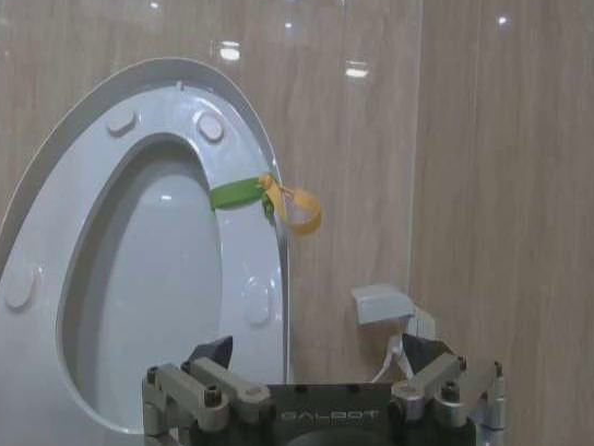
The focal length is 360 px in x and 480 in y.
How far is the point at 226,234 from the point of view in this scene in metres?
0.48

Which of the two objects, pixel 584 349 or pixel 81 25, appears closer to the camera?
pixel 584 349

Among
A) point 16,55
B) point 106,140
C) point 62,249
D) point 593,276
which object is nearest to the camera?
point 593,276

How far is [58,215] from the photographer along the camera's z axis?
48.3 cm

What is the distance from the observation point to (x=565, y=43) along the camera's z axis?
0.41 metres

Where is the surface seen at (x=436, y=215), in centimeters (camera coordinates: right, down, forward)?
(28.3, -1.1, 71.3)

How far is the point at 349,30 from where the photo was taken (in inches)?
33.26

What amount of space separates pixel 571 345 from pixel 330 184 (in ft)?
1.76

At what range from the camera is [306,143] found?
0.83 metres

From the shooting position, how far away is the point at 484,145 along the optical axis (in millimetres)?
562

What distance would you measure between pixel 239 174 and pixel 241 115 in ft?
0.29

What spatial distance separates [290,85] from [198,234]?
412 mm

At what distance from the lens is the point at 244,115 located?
1.828ft

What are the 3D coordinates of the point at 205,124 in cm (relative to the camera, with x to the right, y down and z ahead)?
(-13.5, -11.0, 53.2)

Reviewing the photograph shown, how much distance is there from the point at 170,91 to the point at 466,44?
1.709ft

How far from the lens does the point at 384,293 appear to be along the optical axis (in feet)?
2.29

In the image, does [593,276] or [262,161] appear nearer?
[593,276]

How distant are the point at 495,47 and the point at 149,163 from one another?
0.55 m

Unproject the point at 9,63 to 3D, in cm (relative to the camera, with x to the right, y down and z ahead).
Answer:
(-62.8, -25.9, 79.3)

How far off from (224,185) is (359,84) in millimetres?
473

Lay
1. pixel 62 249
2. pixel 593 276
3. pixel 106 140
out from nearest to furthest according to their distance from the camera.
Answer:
1. pixel 593 276
2. pixel 62 249
3. pixel 106 140

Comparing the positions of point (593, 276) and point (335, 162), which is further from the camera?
point (335, 162)

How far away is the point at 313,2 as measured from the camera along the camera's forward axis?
33.25 inches
